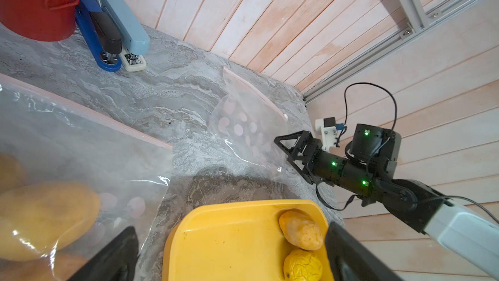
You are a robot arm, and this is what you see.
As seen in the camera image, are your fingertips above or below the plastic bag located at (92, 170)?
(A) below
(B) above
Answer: A
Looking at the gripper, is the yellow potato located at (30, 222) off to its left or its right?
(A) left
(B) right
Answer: A
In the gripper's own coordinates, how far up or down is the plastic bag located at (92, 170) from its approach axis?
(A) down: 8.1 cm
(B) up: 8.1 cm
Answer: A
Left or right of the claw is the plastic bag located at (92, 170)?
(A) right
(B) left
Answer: B
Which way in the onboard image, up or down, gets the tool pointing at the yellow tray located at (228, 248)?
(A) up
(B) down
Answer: B
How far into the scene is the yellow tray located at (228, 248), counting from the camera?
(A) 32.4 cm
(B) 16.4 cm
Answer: A
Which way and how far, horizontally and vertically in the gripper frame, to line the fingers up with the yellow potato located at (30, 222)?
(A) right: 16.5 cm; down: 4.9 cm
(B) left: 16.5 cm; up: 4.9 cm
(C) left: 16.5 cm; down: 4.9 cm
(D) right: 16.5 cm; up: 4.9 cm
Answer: C
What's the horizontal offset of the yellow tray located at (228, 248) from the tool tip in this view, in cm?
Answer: left: 0.6 cm
